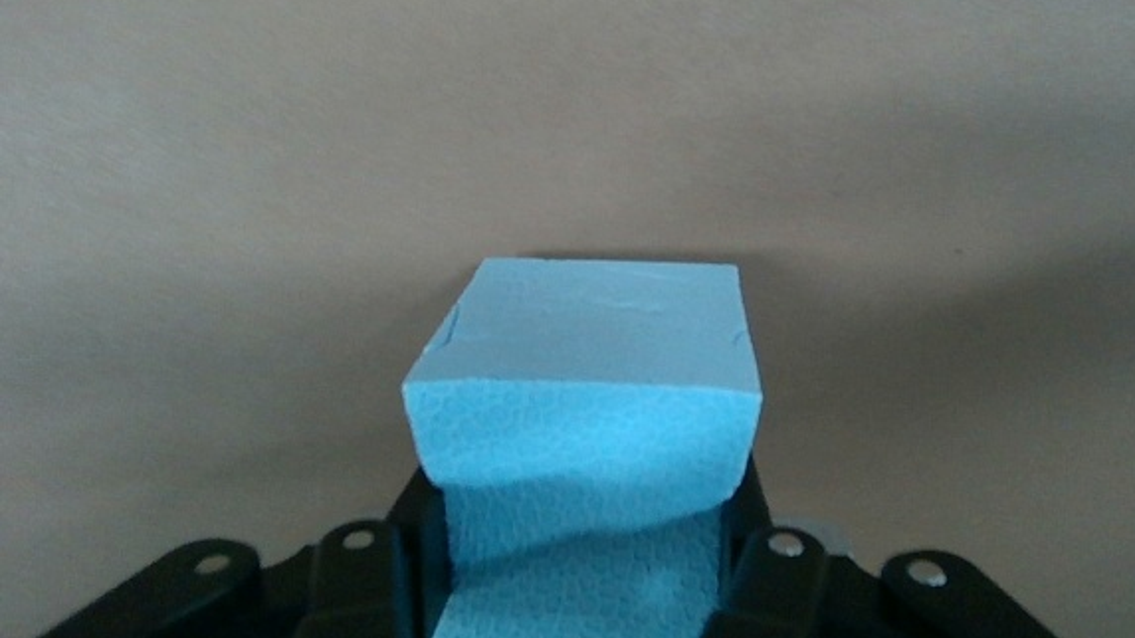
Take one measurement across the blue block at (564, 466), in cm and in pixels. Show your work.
Physical size ≈ 5.5 cm
Opposite edges: (422, 462), (741, 472)
Apparent size = √((741 − 422)² + (472 − 462)²) = 319 px
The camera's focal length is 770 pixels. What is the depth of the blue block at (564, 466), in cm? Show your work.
Depth = focal length × physical size / apparent size = 770 × 5.5 / 319 = 13.3 cm
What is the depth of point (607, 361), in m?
0.14
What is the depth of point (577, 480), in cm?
13.4
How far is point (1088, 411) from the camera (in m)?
0.20
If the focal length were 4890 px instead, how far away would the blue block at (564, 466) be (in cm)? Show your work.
Depth = focal length × physical size / apparent size = 4890 × 5.5 / 319 = 84.3 cm
